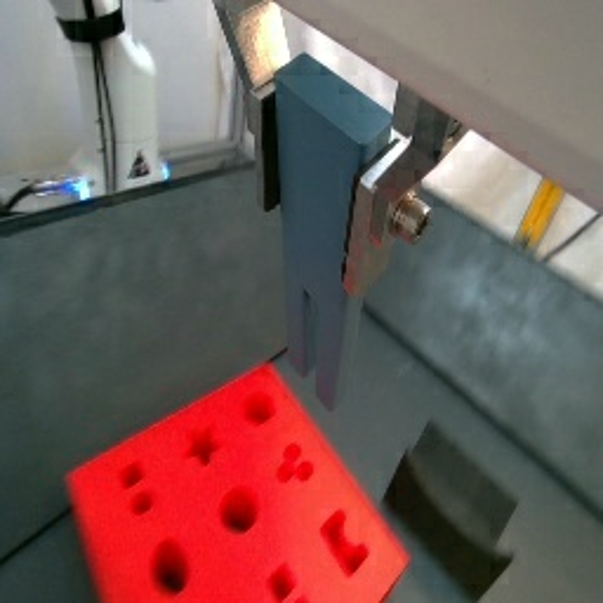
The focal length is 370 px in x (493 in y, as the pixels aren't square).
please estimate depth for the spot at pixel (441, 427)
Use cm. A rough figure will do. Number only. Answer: 53
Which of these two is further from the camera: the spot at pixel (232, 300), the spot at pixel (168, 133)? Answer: spot at pixel (168, 133)
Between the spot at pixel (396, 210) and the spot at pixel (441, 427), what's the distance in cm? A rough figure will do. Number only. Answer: 49
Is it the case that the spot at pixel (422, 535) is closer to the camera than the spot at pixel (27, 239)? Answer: No.
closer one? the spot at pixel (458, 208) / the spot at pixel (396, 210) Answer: spot at pixel (396, 210)
